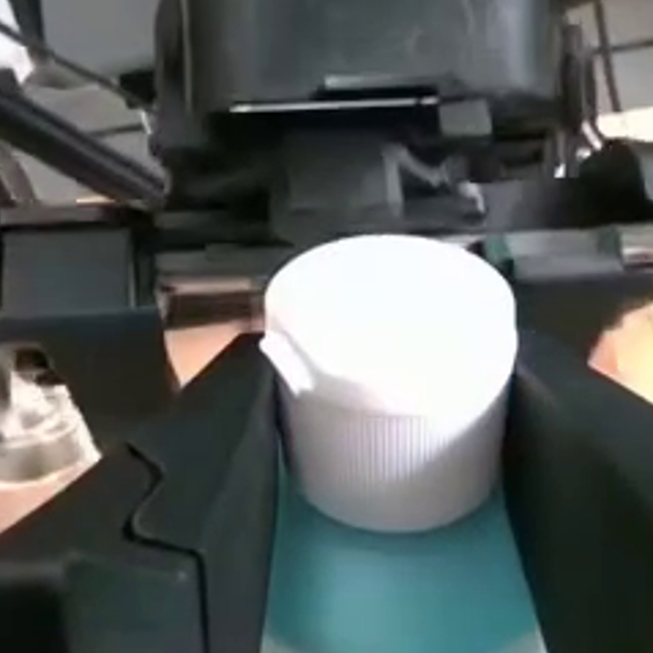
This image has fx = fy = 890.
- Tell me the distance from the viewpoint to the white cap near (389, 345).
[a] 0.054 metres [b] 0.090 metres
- b
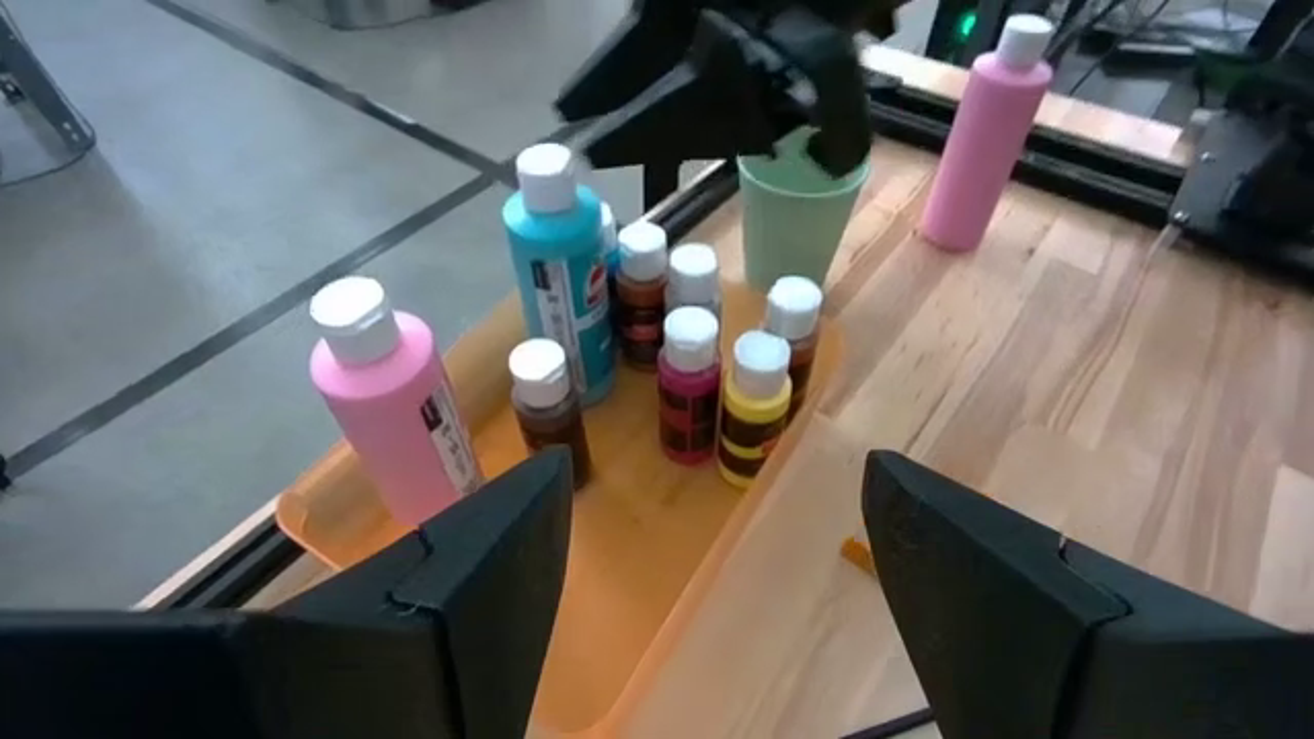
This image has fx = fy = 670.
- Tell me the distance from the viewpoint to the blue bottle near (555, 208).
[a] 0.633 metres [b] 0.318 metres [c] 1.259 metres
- b
